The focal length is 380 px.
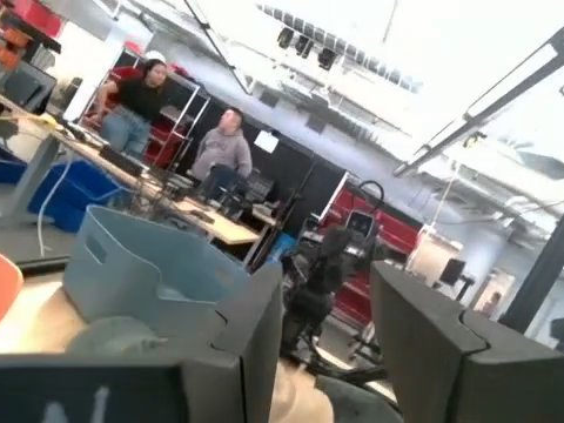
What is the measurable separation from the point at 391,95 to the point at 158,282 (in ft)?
14.584

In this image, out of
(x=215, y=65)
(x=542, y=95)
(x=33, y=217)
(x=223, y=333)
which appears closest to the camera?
(x=223, y=333)

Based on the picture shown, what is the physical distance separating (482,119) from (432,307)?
4.166 metres

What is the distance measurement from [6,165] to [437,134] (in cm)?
419.0

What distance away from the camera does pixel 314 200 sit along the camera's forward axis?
14.610ft

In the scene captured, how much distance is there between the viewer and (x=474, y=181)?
452.9 centimetres

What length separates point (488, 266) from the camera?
14.217ft

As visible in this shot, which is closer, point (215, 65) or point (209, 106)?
point (209, 106)

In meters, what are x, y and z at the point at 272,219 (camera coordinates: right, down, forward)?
(-0.104, 0.083, 4.082)

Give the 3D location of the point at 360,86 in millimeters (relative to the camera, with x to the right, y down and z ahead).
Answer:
(927, -1480, 4485)

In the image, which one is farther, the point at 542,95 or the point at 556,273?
the point at 542,95

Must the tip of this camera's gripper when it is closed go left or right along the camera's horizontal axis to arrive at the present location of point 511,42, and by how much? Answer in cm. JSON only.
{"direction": "right", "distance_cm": 186.7}

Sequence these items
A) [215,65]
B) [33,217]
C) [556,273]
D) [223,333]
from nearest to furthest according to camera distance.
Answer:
[223,333] < [556,273] < [33,217] < [215,65]

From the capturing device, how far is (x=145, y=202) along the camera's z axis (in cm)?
216.3

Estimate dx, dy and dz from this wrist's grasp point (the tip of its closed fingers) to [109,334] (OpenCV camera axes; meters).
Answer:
(-0.212, 0.122, 0.332)

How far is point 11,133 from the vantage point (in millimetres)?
2824

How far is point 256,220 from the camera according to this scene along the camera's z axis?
3.904 m

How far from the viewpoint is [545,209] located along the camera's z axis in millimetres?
4152

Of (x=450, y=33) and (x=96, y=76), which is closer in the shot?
(x=450, y=33)

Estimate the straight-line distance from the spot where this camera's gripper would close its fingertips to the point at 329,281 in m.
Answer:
0.617

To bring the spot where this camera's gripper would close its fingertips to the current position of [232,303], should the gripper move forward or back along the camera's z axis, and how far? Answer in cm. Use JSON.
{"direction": "back", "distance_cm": 3.0}

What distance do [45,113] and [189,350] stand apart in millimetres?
2921

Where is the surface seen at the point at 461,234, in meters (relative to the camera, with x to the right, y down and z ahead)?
(2.137, 0.274, 4.454)

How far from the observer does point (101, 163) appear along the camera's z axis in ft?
7.191

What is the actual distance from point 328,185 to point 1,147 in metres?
3.113

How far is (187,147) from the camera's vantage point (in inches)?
164.78

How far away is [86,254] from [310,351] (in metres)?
0.476
